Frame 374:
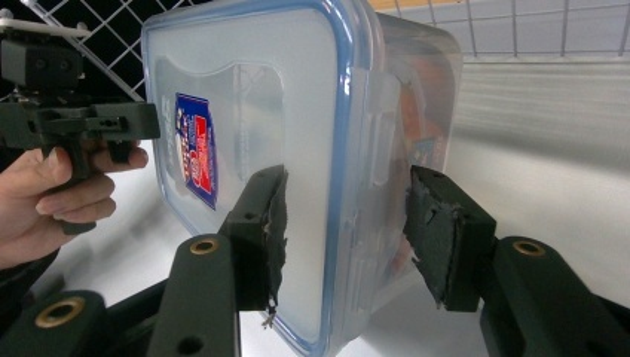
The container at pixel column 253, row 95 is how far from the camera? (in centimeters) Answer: The container at pixel column 253, row 95 sits about 10.5 centimetres away.
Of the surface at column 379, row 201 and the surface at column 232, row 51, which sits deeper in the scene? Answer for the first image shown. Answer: I think the surface at column 232, row 51.
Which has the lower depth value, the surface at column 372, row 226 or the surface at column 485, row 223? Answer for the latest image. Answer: The surface at column 485, row 223 is closer.
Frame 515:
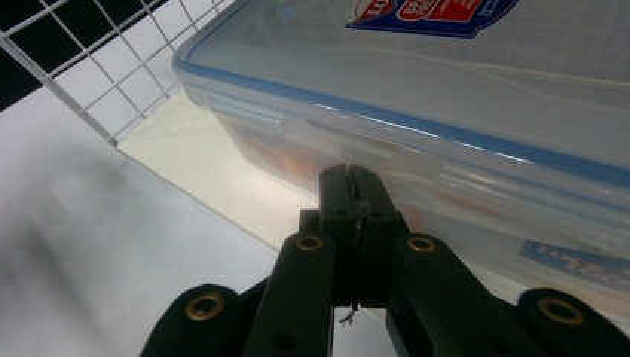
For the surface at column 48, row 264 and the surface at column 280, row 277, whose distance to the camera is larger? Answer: the surface at column 48, row 264
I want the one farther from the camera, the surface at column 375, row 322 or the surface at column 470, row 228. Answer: The surface at column 375, row 322 is more distant.
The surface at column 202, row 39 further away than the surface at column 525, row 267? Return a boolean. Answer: True
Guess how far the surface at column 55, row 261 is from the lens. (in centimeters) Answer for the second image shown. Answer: It's 19.5 centimetres away.
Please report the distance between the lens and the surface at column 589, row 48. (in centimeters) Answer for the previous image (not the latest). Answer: 18.9 centimetres, roughly.
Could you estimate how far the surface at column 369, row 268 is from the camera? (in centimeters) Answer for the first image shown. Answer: It's roughly 9.4 centimetres from the lens.
